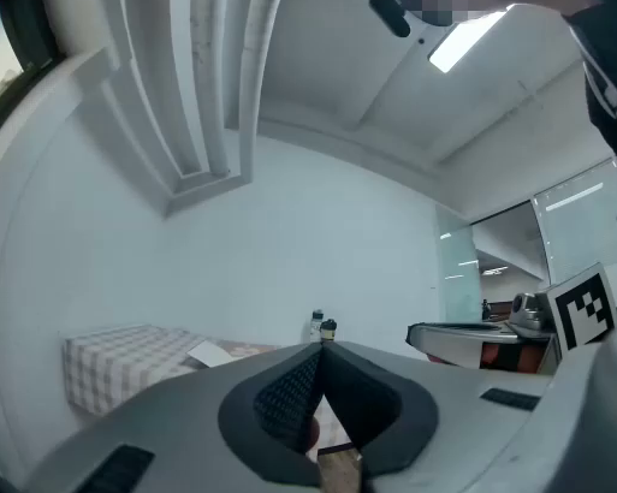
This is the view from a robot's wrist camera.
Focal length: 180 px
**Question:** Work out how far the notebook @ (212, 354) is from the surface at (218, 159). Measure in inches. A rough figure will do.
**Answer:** Around 46 inches.

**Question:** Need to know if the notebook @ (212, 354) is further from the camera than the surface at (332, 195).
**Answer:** Nope.

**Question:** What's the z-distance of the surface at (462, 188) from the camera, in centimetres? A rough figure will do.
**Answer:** Around 210 centimetres.

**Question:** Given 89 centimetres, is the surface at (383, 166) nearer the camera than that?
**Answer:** Nope.

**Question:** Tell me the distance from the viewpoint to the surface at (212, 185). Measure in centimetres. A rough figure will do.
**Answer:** Around 124 centimetres.

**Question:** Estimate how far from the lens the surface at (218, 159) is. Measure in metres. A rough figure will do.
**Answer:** Around 1.11 metres.

